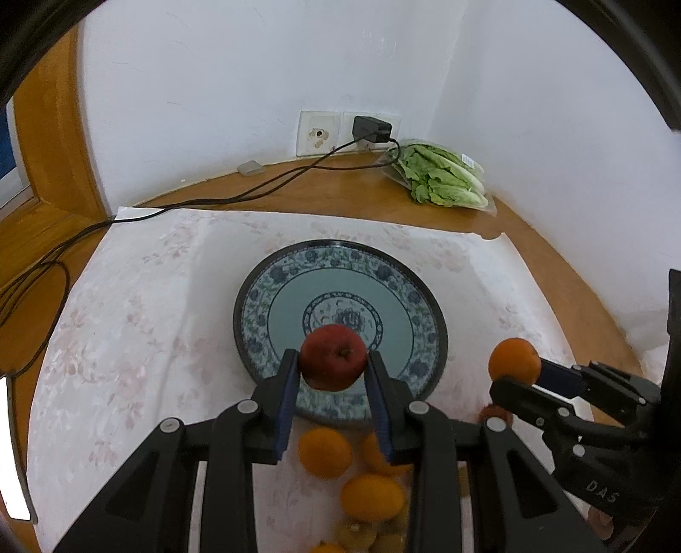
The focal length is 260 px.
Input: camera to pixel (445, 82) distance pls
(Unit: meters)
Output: 0.461
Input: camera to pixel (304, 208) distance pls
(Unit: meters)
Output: 0.329
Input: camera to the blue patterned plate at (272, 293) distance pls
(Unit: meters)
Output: 0.217
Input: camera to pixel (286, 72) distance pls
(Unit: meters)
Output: 0.290
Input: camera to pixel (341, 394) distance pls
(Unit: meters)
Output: 0.174
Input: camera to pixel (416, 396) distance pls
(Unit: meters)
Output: 0.171
